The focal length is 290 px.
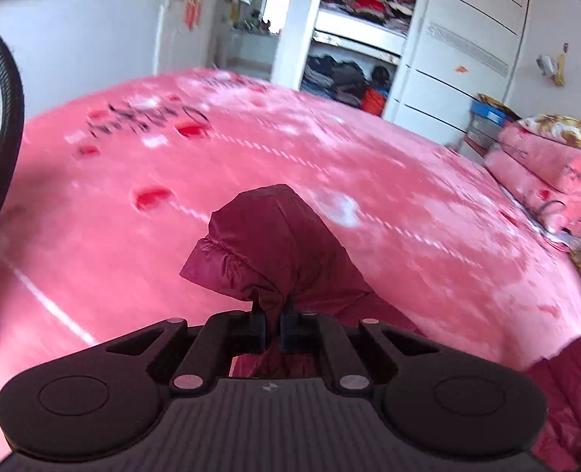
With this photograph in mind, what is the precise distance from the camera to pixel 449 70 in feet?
4.958

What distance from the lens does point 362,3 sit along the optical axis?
1.438 metres

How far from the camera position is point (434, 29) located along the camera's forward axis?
1.361 meters

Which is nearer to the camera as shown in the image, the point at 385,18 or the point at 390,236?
the point at 390,236

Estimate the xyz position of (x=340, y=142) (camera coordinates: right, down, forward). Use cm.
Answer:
(9.8, -17.9, 51.6)

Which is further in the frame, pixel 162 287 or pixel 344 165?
pixel 344 165

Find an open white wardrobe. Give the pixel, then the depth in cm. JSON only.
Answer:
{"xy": [346, 66], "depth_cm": 180.8}

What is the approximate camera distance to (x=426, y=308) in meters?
0.238

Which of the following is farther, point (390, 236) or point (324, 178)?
point (324, 178)

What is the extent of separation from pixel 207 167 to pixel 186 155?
0.040 meters

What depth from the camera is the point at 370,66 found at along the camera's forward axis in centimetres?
177.6

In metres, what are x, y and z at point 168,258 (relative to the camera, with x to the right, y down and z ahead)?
(-0.095, 0.018, 0.206)

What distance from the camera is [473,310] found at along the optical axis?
25.2 cm

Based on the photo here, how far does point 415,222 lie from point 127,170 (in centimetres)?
36.6

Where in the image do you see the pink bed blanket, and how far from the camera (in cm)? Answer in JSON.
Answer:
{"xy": [403, 199], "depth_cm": 39.5}

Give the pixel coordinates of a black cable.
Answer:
(7, 104)

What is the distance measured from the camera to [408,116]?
1798 millimetres

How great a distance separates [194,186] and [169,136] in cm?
13.4

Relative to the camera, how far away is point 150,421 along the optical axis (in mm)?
42

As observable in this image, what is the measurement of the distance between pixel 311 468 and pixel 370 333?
0.055 metres

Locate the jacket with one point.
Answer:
(274, 241)
